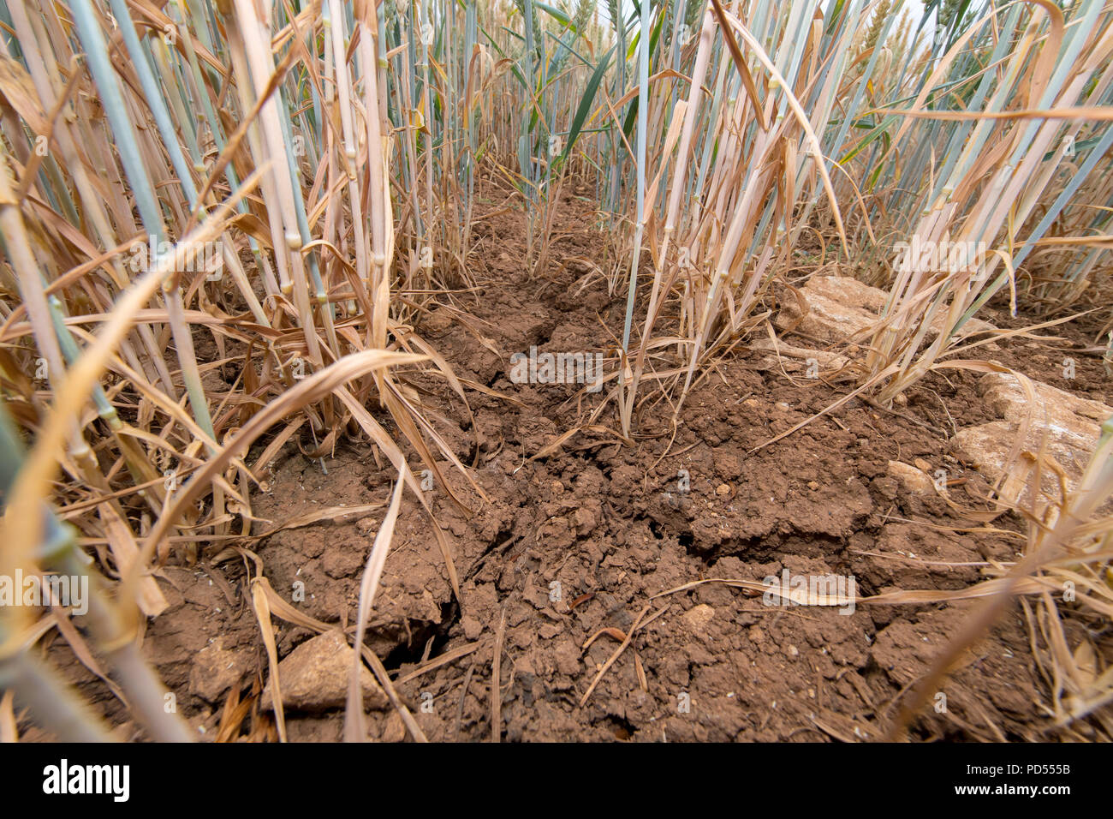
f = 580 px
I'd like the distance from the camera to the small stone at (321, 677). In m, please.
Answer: The camera is 0.200 m from the small stone at (321, 677).
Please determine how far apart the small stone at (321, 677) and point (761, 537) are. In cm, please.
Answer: About 18.7 cm, straight-line.
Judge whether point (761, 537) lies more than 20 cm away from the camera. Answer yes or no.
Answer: yes
